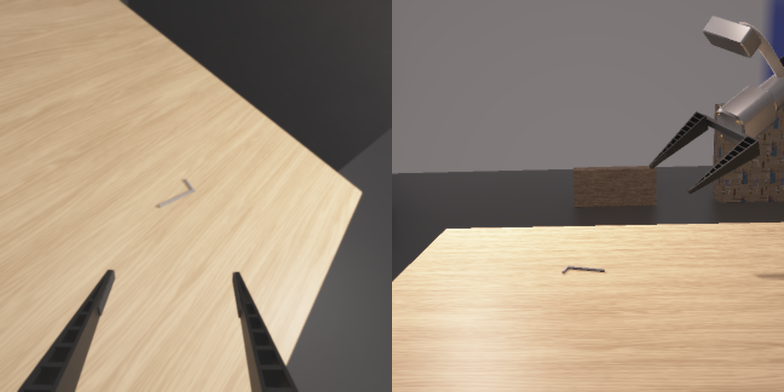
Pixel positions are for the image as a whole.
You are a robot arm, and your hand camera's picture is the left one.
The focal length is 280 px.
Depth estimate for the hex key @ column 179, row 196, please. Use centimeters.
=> 31.5 cm
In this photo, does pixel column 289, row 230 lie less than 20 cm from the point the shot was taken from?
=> no
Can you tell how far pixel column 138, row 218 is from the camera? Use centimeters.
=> 28.9 cm
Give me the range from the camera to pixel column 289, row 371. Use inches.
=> 38.2 in
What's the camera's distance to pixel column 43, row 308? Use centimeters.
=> 22.3 cm
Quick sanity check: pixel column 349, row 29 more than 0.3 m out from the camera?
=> yes
